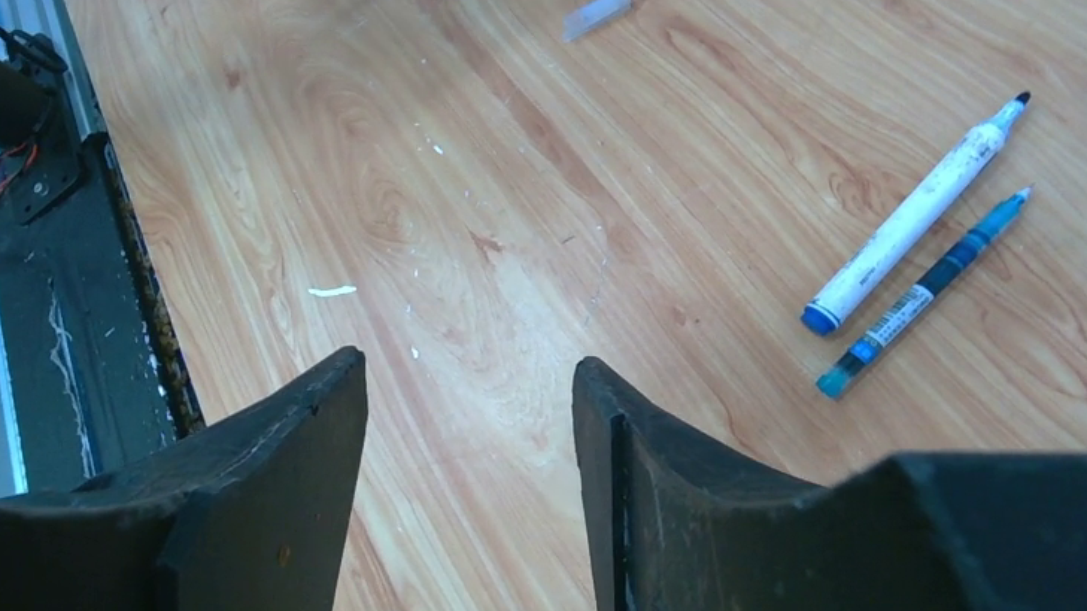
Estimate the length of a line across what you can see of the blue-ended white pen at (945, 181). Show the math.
Real span ≈ 14.0 cm
Endpoints: (811, 329), (1027, 92)
Apparent span = √((1027 - 811)² + (329 - 92)²) = 321 px
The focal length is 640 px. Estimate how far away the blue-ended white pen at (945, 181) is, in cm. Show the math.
Distance from the camera = focal length × real span / apparent span = 640 × 14.0 / 321 = 27.9 cm
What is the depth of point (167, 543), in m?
0.060
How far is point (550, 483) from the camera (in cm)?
30.4
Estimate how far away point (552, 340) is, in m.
0.326
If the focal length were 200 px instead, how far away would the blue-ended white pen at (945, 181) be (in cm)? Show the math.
Distance from the camera = focal length × real span / apparent span = 200 × 14.0 / 321 = 8.7 cm
